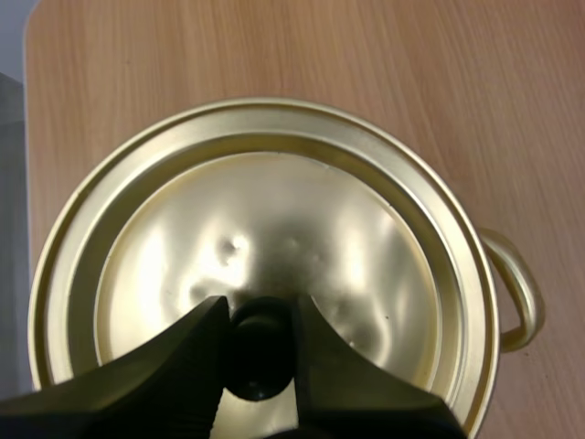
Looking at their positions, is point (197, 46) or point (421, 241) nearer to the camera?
point (421, 241)

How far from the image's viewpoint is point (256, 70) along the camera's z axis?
25.7 centimetres

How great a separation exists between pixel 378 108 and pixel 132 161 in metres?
0.16

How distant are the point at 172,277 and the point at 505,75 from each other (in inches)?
9.33

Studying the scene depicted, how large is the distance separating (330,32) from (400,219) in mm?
169

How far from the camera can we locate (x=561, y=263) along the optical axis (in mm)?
211

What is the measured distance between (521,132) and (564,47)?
63mm

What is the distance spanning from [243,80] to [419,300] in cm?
19.6

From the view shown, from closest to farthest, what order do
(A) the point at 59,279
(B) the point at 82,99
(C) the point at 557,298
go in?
(A) the point at 59,279
(C) the point at 557,298
(B) the point at 82,99

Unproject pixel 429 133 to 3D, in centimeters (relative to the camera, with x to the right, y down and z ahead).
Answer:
(8.5, -5.6, 23.3)

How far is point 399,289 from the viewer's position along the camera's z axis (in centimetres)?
15.0

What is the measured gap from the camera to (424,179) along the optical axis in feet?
0.47

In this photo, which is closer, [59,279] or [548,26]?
[59,279]

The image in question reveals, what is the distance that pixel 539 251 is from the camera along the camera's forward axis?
214 millimetres

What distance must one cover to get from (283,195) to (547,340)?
0.597 feet

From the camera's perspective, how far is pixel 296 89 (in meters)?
0.25

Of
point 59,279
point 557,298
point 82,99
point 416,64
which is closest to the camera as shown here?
point 59,279

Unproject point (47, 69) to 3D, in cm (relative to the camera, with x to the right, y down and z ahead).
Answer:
(-20.2, -12.1, 28.4)

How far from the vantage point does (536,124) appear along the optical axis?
22.4cm

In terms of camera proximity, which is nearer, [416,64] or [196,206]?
[196,206]

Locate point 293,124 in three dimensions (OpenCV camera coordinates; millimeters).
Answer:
(-2, -39, 148)

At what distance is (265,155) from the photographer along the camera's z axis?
15.4 centimetres

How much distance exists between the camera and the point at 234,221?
6.07 inches
